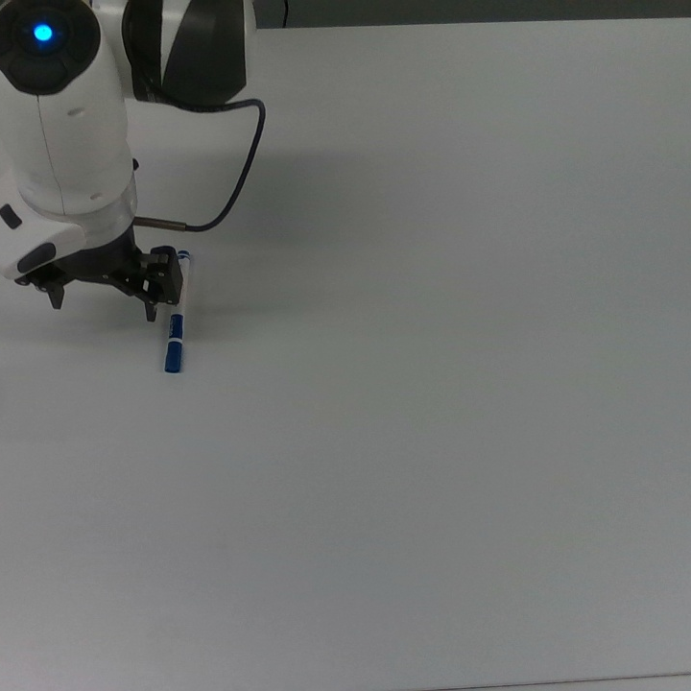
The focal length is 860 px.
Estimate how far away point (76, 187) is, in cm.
59.8
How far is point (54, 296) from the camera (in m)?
0.806
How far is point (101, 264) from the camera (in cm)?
69.8
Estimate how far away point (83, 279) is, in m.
0.770
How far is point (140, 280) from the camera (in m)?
0.773
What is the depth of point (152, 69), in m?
0.602
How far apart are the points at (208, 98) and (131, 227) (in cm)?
13.7
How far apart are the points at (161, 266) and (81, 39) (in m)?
0.243
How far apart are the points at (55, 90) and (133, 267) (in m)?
0.238
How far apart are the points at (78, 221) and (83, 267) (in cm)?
7.7
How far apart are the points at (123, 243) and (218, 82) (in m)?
0.160
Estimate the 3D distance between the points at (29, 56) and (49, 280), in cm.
28.2
